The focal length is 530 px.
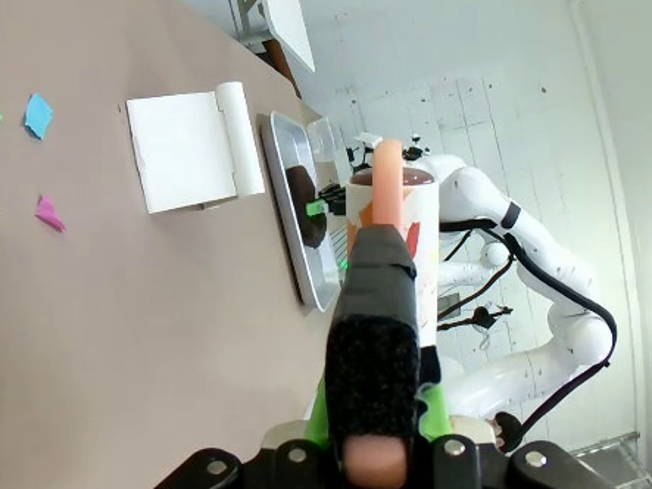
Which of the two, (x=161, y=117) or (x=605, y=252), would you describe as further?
(x=605, y=252)

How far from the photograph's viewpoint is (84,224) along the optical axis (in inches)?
13.71

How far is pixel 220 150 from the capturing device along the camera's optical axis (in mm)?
476

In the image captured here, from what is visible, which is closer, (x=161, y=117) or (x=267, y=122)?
(x=161, y=117)

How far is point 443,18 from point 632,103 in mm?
1537

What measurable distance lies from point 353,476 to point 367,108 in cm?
394.6

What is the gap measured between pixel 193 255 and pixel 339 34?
3718 millimetres

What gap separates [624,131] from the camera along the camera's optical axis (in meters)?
3.211

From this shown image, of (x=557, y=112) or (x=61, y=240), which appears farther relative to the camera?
(x=557, y=112)

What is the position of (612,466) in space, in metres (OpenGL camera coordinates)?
(2.286, -1.814, -3.613)

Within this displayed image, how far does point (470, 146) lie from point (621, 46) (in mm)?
1326

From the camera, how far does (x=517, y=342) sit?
374.8cm

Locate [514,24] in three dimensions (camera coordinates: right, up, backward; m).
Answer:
(1.413, 1.639, -3.595)

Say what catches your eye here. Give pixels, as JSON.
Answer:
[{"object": "lint roller", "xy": [376, 296]}]

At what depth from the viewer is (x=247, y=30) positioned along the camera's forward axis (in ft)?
4.917

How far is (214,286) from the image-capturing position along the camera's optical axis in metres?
0.558

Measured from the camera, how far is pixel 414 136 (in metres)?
3.837

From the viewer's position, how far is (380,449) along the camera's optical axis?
0.313ft
